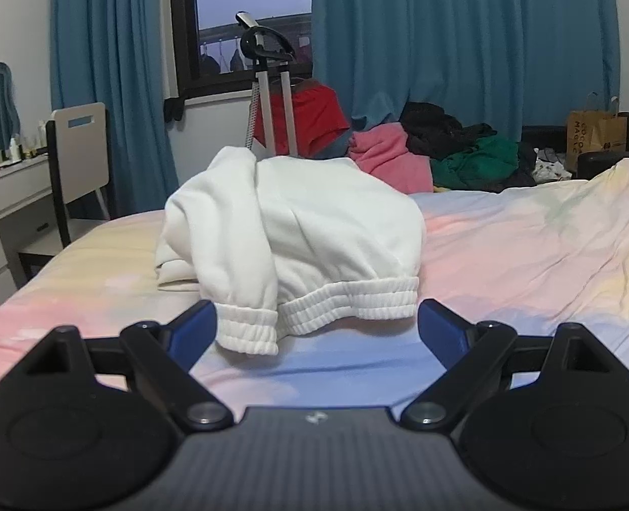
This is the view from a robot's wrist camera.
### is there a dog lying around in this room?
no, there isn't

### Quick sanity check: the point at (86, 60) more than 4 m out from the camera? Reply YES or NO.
NO.

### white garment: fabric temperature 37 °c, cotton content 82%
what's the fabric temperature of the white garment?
37 °c

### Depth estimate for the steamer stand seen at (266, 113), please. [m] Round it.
1.2 m.

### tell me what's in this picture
a gripper with blue pads faces a white garment on a pastel-coloured bed, with a pile of clothes, blue curtains, a window and a white chair behind it.

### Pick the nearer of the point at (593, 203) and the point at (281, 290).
The point at (281, 290).

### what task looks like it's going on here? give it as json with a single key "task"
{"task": "handling a white garment on a bed, maybe to pick it up or fold it"}

